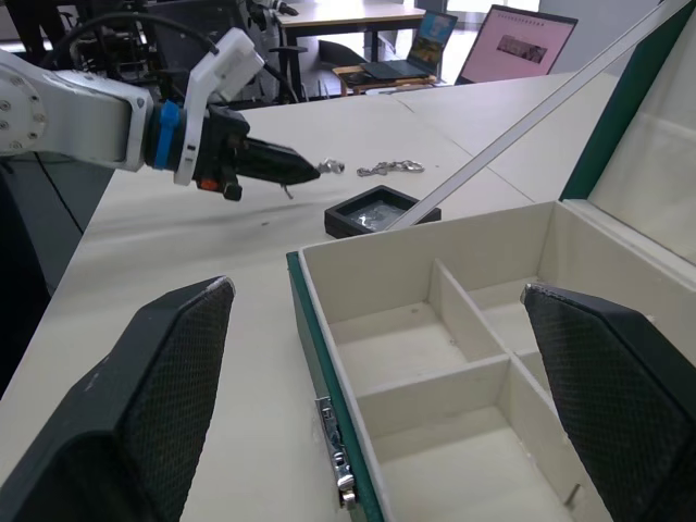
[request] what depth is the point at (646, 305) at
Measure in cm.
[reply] About 21.7 centimetres.
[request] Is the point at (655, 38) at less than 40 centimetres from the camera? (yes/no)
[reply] Yes.
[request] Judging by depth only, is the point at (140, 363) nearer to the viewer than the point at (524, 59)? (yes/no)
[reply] Yes.
